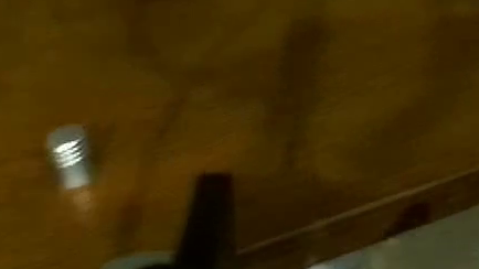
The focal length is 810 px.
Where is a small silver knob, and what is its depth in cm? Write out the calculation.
Location: (70, 153)
Edges: (63, 126), (75, 187)
Span in the image = sqrt((75 - 63)**2 + (187 - 126)**2) = 62 px
True span ~ 2.1 cm
Depth = focal length * true span / span in the image = 810 * 2.1 / 62 = 27.4 cm
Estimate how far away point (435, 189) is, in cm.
24.9
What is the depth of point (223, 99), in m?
0.30
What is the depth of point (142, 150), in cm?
27.7
